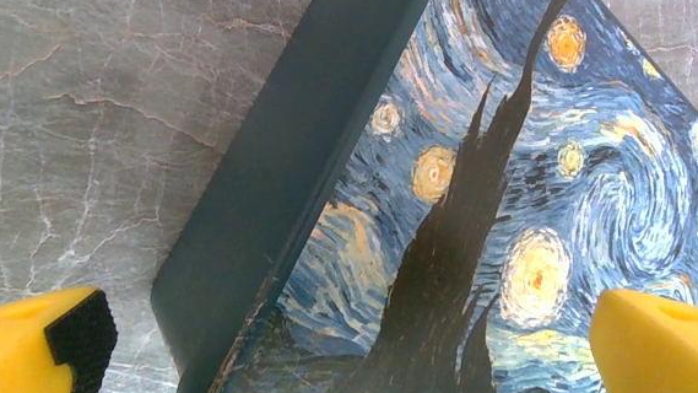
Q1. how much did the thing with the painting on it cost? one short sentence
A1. The photo doesn't show its price, so I can't tell.

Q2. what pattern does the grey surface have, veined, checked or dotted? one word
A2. Veined

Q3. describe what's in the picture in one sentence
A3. A dark-edged box-like object printed with a Starry Night style painting lies on a grey veined stone-look surface, with yellow gripper fingers at the left and right edges.

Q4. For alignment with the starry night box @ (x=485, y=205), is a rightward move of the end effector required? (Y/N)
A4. Y

